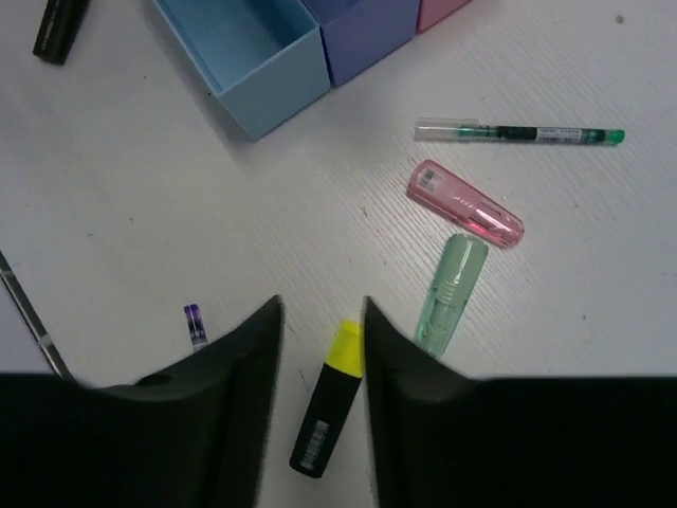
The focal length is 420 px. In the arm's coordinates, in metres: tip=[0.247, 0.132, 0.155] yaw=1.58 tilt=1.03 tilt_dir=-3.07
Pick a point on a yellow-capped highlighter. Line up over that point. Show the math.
Yellow-capped highlighter: at (329, 406)
Going straight down, the gripper lands at: (348, 313)
Offset right in the image ≈ -0.012 m
Offset up in the image ≈ -0.062 m
Image right, in the arm's axes = (cos(yaw), sin(yaw)) = (cos(1.58), sin(1.58)) = (-0.009, 1.000)
Image up, in the arm's axes = (-sin(yaw), cos(yaw)) = (-1.000, -0.009)
Move = offset right × image right + offset up × image up = -0.012 × (-0.009, 1.000) + (-0.062) × (-1.000, -0.009) = (0.062, -0.011) m
New position = tip + move = (0.247, 0.132) + (0.062, -0.011) = (0.309, 0.121) m
Distance to move = √(0.062² + (-0.011)²) = 0.063 m
Lined up already (within 0.02 m)? 0.063 ≥ 0.02, so no
